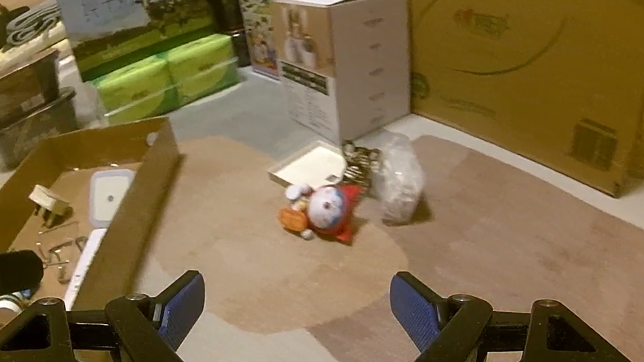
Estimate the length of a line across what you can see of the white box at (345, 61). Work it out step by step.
Real span: about 17.9 cm
Edges: (278, 64), (409, 60)
Span in the image = sqrt((409 - 278)^2 + (64 - 60)^2) = 131 px
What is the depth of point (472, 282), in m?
0.299
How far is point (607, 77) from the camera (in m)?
0.292
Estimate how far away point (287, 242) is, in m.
0.369
